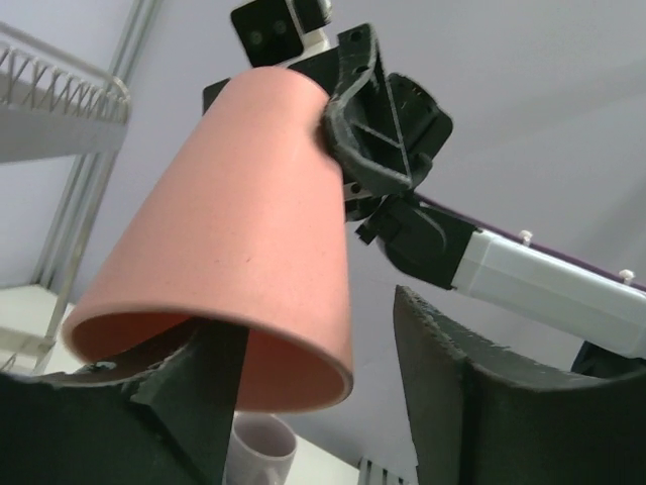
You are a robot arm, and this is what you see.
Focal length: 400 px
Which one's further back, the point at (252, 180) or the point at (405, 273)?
point at (405, 273)
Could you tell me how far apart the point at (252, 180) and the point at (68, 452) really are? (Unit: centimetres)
8.5
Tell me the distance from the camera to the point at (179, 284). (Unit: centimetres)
8.9
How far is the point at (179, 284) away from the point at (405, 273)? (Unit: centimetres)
24.4
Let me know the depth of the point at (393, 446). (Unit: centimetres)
69.7
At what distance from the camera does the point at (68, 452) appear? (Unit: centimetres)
4.5
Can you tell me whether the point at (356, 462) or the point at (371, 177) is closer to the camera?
point at (371, 177)
